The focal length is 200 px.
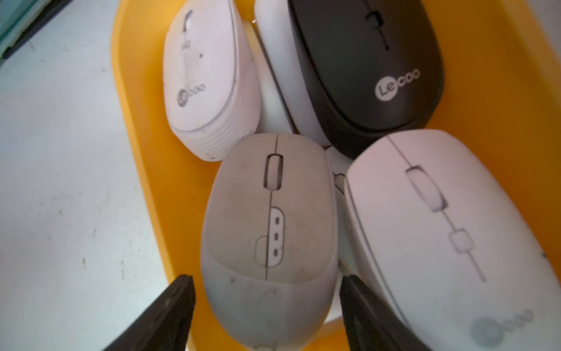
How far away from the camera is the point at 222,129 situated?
0.116 metres

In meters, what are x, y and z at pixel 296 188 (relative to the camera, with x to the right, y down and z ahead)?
(0.011, 0.006, 0.094)

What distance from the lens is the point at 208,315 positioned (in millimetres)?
112

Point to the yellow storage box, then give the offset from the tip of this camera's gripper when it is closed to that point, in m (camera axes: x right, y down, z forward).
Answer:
[142,151], offset (-0.076, -0.063, 0.019)

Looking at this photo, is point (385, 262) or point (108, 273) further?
point (108, 273)

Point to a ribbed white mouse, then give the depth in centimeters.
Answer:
(207, 79), 11.4 centimeters

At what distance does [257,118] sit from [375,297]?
0.348ft

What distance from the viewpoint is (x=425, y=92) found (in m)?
0.090

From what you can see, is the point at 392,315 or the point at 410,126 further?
the point at 410,126

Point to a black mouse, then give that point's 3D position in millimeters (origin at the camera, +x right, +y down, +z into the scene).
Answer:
[373, 67], at (47, -47, 93)

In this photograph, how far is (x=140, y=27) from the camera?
0.404 ft

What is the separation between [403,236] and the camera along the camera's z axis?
7.8cm

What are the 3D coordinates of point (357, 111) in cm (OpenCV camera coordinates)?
(4.1, -2.9, 9.5)

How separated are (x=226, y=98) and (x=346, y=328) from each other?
11.9cm

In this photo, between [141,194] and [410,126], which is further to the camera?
[141,194]

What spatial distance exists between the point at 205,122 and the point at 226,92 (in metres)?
0.020

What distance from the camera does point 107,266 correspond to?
0.207 metres

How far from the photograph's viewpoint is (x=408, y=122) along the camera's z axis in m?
0.092

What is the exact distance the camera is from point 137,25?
0.121m

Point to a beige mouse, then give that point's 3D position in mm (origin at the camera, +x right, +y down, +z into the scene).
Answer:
[270,228], at (-1, 22, 86)

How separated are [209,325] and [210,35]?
0.514 ft
